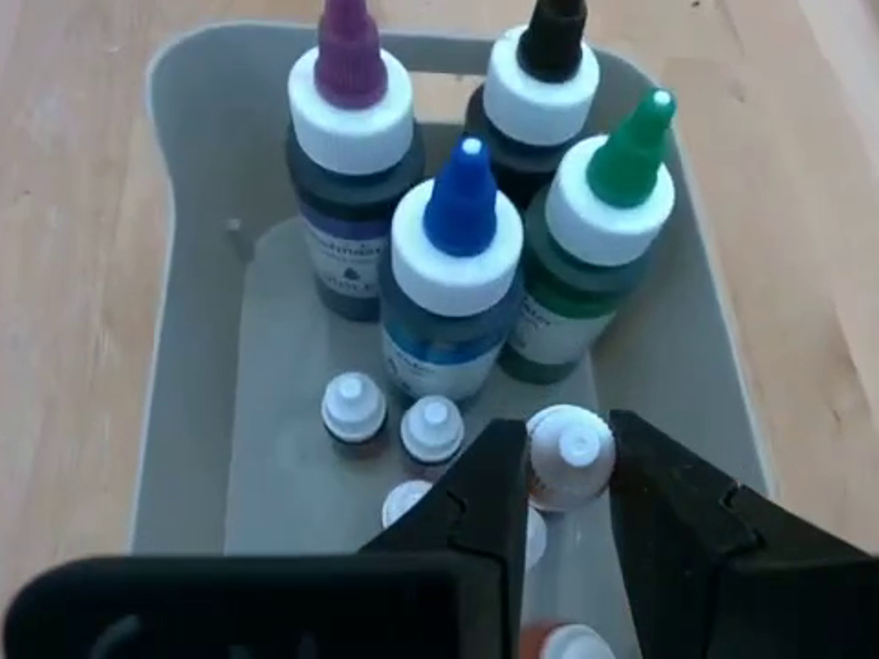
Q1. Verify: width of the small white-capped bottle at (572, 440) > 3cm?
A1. no

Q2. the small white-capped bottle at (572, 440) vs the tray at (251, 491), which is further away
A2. the tray

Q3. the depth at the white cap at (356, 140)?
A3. 12.7cm

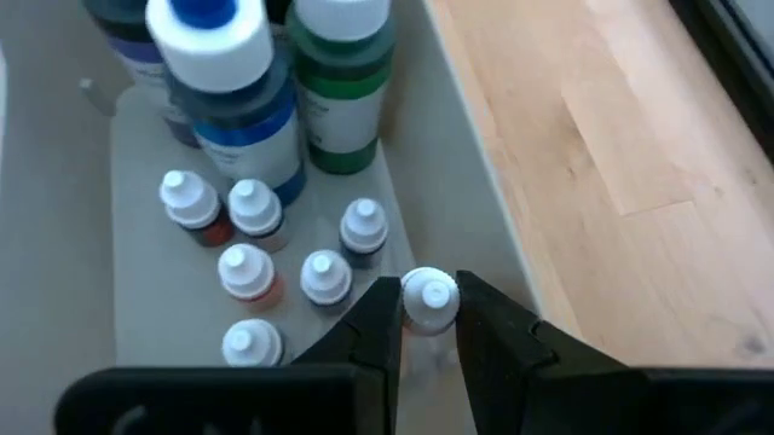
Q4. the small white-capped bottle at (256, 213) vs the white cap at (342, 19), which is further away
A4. the small white-capped bottle

